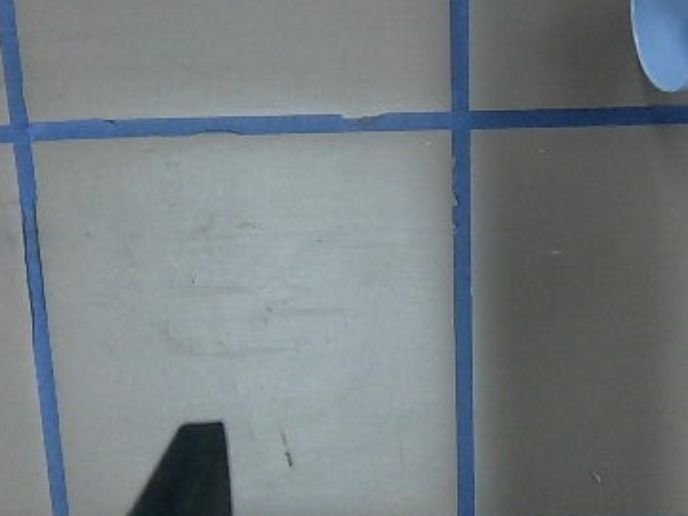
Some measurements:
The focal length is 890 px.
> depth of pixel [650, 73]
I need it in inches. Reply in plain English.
The distance between the lens and pixel [650, 73] is 16.0 inches.
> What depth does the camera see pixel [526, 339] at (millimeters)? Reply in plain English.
Pixel [526, 339] appears at a camera distance of 492 millimeters.
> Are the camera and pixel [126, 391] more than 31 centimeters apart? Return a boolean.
True
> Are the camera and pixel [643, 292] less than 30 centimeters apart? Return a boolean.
False
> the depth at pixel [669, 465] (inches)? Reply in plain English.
From the viewpoint of this photo, pixel [669, 465] is 19.6 inches away.
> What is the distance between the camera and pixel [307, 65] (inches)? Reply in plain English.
Pixel [307, 65] appears at a camera distance of 18.6 inches.
